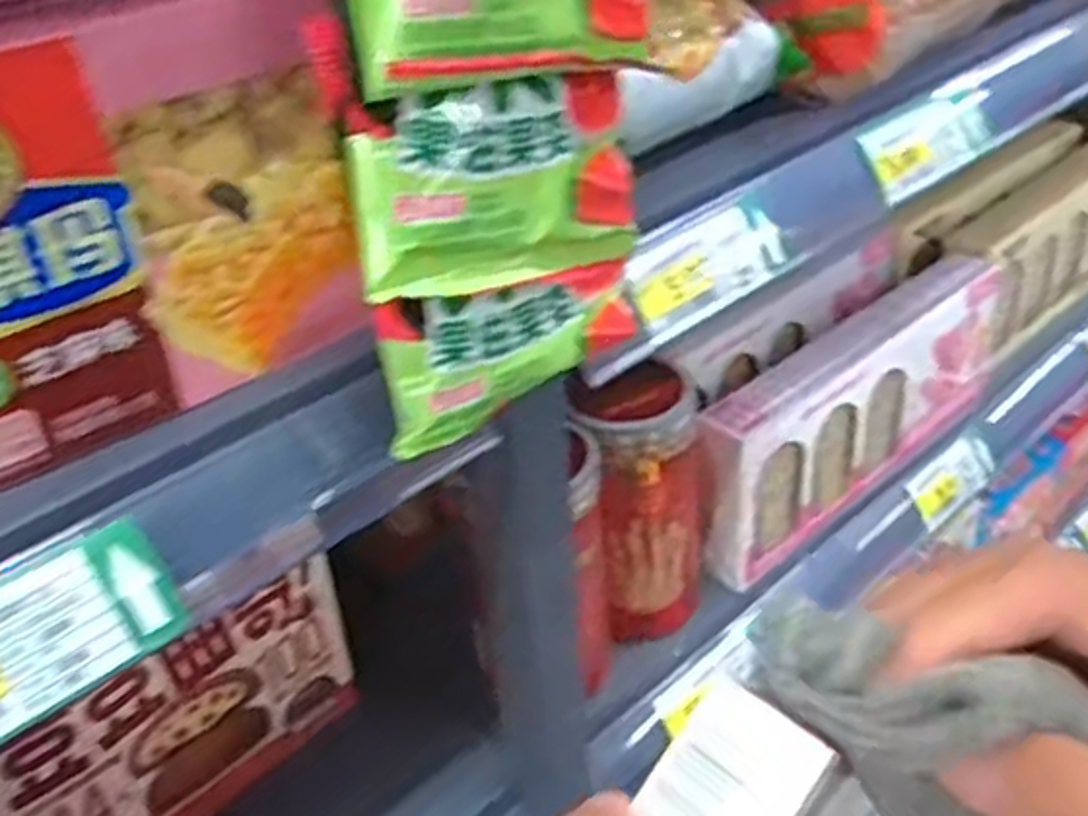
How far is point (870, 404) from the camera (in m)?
0.670
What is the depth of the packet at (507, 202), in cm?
31.7
